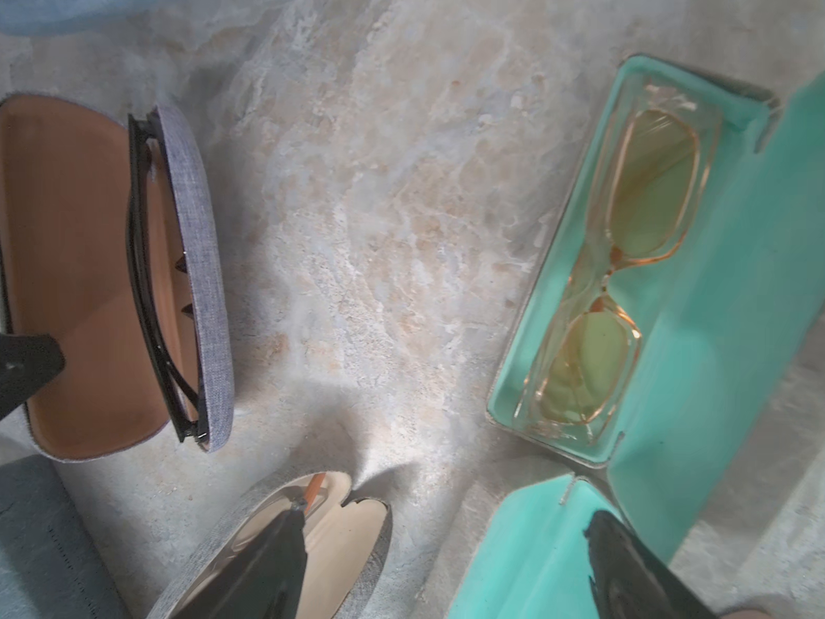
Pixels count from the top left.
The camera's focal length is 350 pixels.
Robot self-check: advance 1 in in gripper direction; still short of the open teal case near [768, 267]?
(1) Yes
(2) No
1
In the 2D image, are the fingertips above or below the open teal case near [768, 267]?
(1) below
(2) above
1
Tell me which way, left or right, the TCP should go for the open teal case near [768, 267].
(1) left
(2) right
2
